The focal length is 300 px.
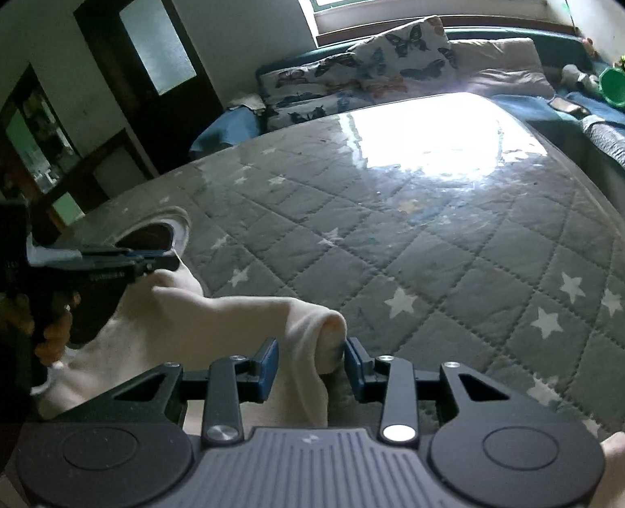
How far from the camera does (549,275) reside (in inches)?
6.52

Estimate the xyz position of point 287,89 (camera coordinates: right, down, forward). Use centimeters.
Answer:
(-14.0, -95.9, 156.2)

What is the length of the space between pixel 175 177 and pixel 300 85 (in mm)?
1275

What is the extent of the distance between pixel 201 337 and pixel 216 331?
14mm

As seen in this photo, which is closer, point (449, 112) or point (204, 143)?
point (449, 112)

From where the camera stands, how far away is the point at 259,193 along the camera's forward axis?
14.79 inches

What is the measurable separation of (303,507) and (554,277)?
8.52 inches

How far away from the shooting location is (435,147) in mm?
333

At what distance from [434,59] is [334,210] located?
1599mm

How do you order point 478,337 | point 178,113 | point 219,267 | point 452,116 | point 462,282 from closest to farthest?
point 478,337 → point 462,282 → point 219,267 → point 452,116 → point 178,113

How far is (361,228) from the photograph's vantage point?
264 millimetres

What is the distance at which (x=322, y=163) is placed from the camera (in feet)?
1.26

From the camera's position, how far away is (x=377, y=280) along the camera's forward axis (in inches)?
8.54

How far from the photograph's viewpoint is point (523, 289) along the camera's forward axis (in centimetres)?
16.7

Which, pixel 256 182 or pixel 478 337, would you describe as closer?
pixel 478 337

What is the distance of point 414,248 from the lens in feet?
0.75

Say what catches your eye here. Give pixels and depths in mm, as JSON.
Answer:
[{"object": "grey quilted star-pattern cover", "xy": [432, 243], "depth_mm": 226}, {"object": "dark door", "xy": [148, 84], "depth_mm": 2001}, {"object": "cream-coloured garment", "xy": [213, 328], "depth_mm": 186}]

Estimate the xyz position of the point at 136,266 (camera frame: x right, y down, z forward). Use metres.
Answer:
(-0.168, 0.010, 0.254)
